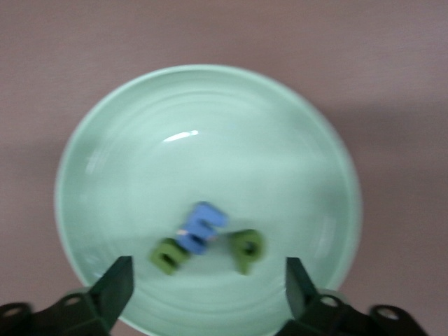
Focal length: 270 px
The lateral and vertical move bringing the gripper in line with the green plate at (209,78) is 0.0 inches right and 4.7 inches up.
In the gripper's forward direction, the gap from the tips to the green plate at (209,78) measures 0.5 inches.
